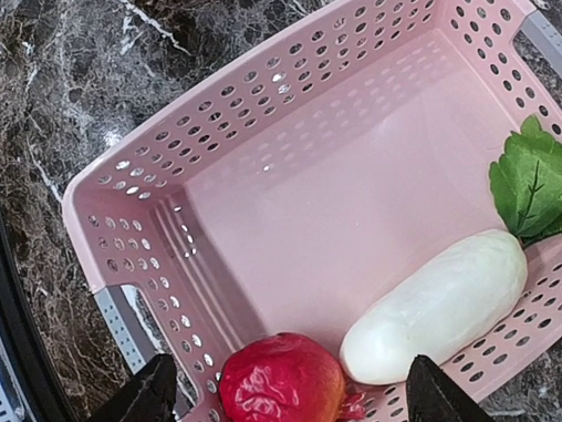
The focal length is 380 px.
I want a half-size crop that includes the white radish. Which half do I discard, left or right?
left
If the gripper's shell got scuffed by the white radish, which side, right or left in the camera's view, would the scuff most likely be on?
right
